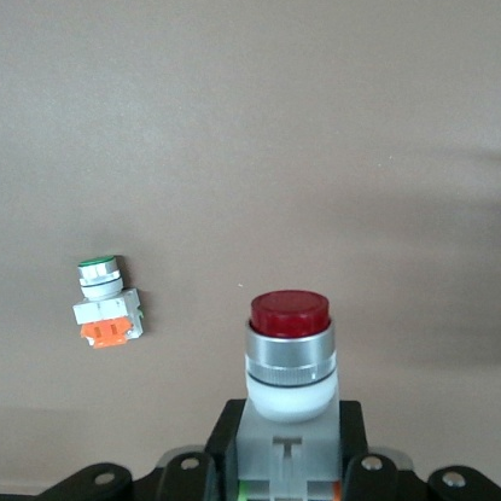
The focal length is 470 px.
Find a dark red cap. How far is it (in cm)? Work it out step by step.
Location: (281, 313)
Opposite edges: (251, 313), (327, 313)
Apparent size = 327 − 251 = 76 px
Actual size ≈ 2.2 cm
Distance = focal length × actual size ÷ apparent size = 470 × 2.2 ÷ 76 = 13.6 cm
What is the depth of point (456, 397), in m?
0.395
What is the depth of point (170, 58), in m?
0.326
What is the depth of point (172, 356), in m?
0.372
